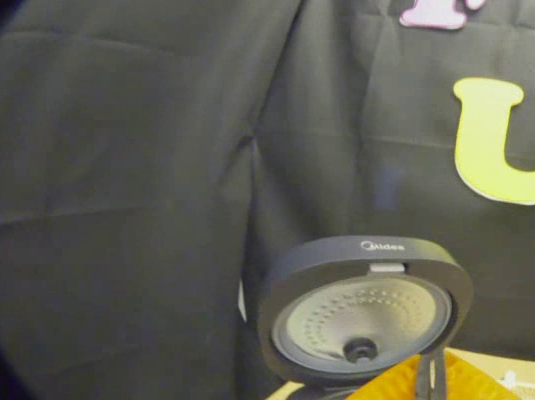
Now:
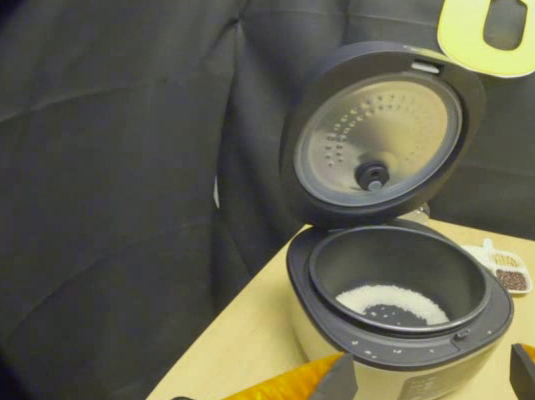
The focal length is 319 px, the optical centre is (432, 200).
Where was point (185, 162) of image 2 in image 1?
[208, 278]
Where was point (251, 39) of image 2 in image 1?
[268, 159]
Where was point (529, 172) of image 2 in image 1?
out of view
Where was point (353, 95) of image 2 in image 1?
[322, 293]
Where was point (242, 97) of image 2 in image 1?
[264, 218]
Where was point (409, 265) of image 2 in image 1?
out of view
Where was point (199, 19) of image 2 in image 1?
[213, 137]
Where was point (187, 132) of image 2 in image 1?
[209, 250]
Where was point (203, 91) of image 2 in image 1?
[224, 211]
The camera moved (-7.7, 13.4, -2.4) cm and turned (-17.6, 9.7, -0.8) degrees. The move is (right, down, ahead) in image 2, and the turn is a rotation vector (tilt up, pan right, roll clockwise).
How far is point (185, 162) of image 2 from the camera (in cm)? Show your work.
Match in image 1: (208, 278)
Lens distortion: too large to triangulate
Estimated depth ≈ 61.8 cm
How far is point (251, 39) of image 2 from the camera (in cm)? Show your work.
Match in image 1: (268, 159)
Lens distortion: too large to triangulate
Estimated depth ≈ 65.8 cm
